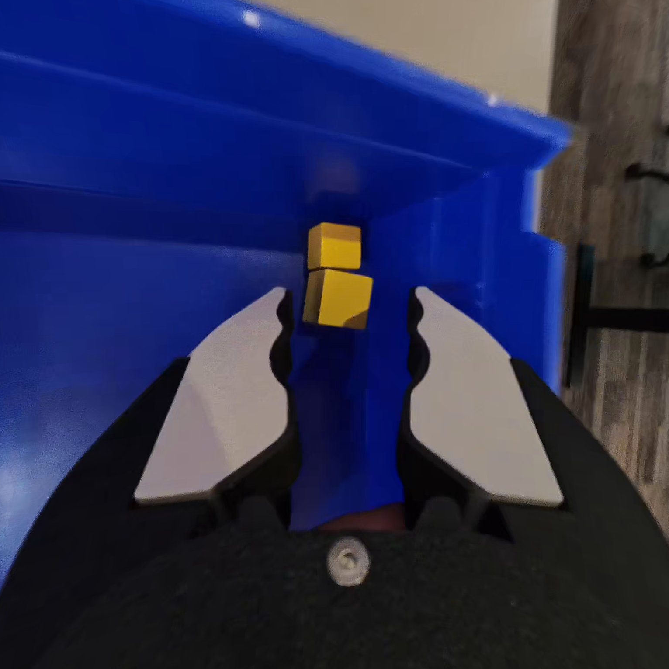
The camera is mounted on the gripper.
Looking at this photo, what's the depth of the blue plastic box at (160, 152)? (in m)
0.112
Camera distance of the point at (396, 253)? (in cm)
16.8
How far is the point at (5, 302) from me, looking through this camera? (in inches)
5.4
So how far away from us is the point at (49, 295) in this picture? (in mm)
143
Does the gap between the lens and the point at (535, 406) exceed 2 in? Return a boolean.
True
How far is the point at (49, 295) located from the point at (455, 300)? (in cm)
15.9
